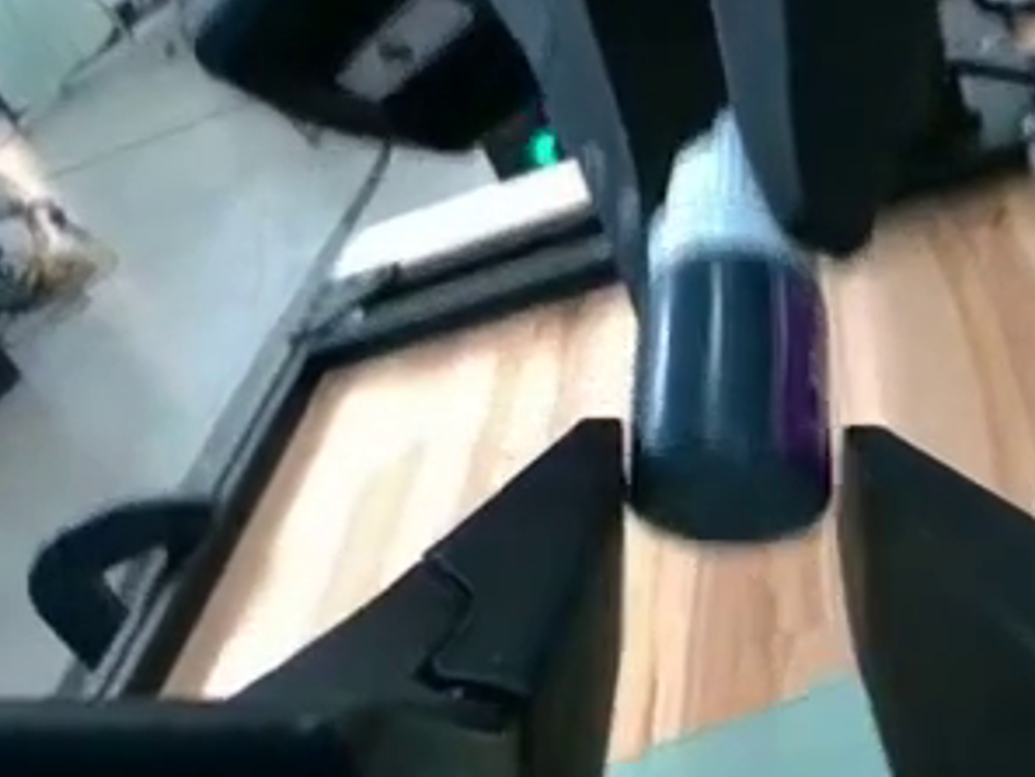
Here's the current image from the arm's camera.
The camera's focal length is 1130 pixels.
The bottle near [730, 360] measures 17 mm across.
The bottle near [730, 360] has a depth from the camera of 100 mm.
